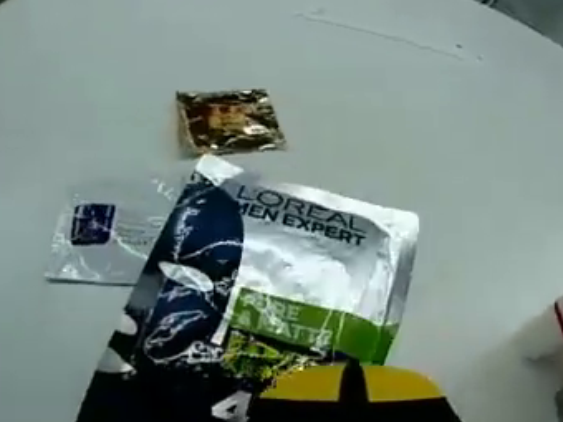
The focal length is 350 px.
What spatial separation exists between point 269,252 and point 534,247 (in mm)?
175

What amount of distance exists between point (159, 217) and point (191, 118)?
0.249ft

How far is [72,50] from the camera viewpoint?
9.85 inches

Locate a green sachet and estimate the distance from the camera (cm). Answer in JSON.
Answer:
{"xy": [267, 306], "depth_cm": 14.4}

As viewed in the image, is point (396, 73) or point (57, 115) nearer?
point (57, 115)

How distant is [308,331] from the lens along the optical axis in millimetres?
139

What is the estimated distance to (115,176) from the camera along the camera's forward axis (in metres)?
0.174

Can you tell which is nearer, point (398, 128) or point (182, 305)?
point (182, 305)

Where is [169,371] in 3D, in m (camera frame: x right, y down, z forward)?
(-0.045, 0.061, 0.121)

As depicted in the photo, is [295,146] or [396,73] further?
[396,73]

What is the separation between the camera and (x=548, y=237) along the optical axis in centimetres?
19.8

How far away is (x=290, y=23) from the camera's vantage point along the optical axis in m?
0.333

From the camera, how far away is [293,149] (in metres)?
0.208

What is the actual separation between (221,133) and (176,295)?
0.343 feet

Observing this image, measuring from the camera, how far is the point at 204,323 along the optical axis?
13.5 centimetres

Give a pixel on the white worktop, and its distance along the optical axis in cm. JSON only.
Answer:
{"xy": [499, 174], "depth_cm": 23.2}

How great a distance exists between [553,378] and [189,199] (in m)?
0.217

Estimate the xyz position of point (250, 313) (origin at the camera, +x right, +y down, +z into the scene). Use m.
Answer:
(-0.014, 0.042, 0.141)

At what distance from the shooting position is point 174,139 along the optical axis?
19.8 centimetres
